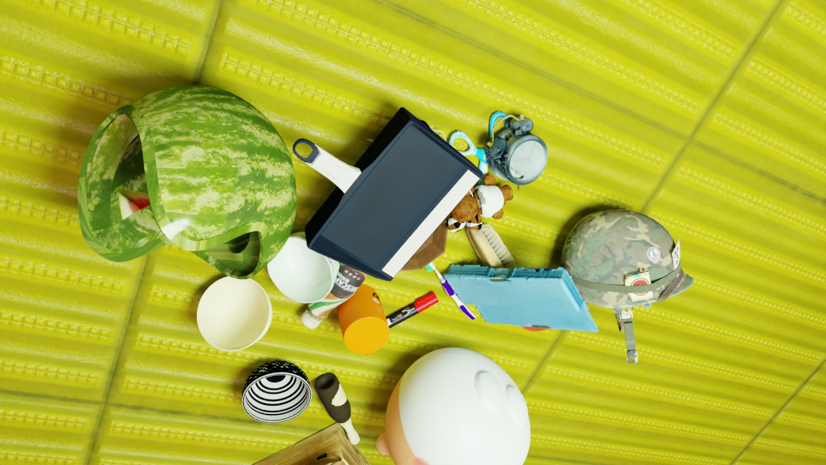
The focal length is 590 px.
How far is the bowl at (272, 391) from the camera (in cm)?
106.5
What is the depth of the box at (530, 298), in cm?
102.9
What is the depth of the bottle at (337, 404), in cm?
115.4
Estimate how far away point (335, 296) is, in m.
0.964
